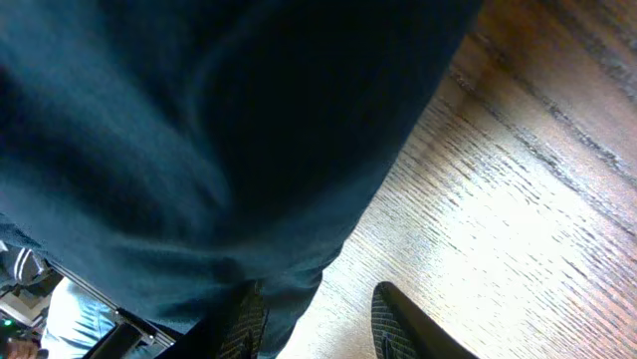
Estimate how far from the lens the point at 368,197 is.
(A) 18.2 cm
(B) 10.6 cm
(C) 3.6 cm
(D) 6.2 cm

B

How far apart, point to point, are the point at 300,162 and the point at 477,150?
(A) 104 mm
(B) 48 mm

B

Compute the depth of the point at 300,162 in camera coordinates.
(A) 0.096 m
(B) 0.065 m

A

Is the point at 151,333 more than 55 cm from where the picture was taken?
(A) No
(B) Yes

A

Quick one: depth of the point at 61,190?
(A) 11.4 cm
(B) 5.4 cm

A

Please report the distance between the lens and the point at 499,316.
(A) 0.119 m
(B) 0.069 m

A

